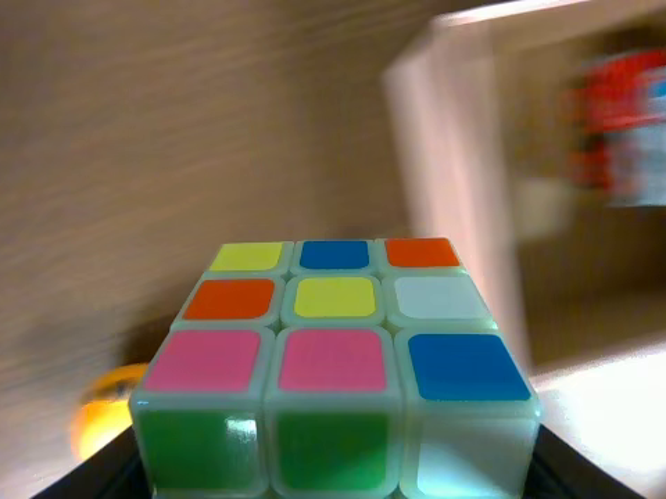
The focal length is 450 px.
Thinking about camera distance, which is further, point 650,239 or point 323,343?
point 650,239

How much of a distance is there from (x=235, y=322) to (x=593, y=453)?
392 millimetres

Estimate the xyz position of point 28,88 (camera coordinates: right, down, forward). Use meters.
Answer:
(-0.189, -0.100, 0.279)

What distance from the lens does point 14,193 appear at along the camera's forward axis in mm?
285

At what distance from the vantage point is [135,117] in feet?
0.946

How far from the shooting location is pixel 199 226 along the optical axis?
30.1cm

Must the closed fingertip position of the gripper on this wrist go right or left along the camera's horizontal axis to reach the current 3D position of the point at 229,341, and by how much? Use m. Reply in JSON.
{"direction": "left", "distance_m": 0.017}

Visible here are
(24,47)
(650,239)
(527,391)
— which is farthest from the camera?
(650,239)

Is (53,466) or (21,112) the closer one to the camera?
(21,112)

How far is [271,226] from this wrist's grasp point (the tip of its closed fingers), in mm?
221

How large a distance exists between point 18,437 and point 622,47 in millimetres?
487

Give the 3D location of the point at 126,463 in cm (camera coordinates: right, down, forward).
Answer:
(-2.9, 3.1, 6.4)

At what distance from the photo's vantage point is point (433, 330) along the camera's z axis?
0.242 feet

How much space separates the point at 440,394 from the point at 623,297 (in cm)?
30.0

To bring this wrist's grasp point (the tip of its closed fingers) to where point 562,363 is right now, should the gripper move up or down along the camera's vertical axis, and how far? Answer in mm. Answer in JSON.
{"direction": "down", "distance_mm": 26}

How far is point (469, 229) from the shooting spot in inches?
9.03

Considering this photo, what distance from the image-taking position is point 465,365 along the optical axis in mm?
66

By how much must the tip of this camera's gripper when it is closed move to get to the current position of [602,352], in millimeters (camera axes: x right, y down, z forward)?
(143, 21, 140)

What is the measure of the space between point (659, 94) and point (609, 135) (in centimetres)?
3.7

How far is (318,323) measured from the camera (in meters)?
0.075

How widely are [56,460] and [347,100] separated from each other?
31.7 centimetres

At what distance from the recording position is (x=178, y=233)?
0.300 meters

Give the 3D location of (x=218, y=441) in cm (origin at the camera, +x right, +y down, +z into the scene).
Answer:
(-1.6, 2.7, 6.3)

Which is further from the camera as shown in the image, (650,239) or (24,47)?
(650,239)

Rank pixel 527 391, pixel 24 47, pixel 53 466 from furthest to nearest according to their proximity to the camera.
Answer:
pixel 53 466 → pixel 24 47 → pixel 527 391

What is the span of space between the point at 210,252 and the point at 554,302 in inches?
9.60

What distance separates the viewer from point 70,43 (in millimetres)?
279
